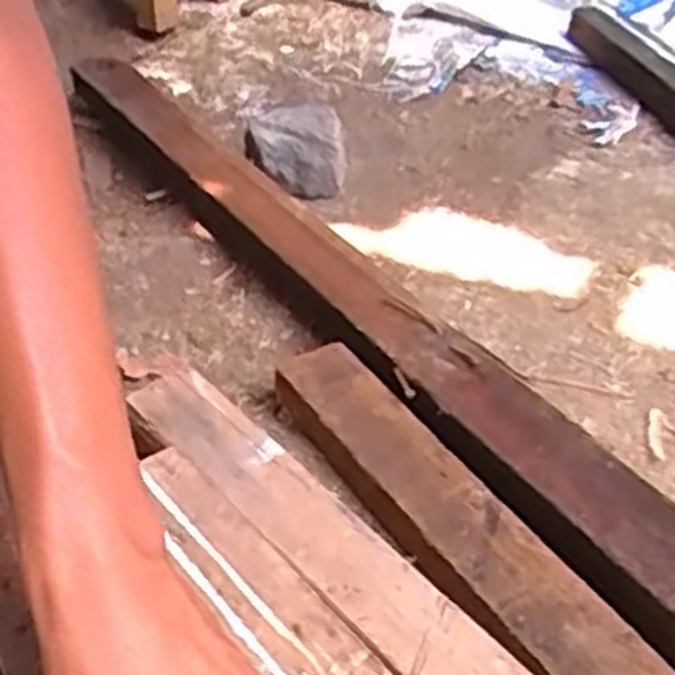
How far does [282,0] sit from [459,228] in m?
0.60

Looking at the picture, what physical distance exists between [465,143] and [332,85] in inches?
7.85

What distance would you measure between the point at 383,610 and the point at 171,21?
969 millimetres

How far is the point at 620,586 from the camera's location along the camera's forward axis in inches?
21.59

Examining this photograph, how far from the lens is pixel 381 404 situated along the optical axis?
678 mm

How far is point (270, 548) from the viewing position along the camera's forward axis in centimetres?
57.1

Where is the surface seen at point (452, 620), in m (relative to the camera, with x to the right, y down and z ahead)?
(0.066, 0.165, 0.535)

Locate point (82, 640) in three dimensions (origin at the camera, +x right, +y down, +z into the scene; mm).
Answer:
(-88, 104, 308)

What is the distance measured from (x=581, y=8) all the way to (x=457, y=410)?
78.1cm

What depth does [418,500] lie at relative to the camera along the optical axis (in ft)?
2.00

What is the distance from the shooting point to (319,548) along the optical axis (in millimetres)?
574

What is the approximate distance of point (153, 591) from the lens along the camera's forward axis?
0.33 metres

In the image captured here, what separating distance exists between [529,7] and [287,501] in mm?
937

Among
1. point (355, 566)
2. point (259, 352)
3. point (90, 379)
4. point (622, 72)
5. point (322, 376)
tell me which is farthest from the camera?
point (622, 72)

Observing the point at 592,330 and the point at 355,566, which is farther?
the point at 592,330

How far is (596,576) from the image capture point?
1.835ft

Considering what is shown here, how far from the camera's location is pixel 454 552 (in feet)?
1.89

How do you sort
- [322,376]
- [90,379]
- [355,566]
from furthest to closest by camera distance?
[322,376]
[355,566]
[90,379]

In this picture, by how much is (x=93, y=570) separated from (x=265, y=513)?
0.928ft

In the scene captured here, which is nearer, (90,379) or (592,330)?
(90,379)

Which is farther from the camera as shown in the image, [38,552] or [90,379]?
[90,379]

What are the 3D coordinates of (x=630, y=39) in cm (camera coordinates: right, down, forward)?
(34.6, -35.1, 116.8)

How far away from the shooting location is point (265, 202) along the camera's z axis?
0.87 metres
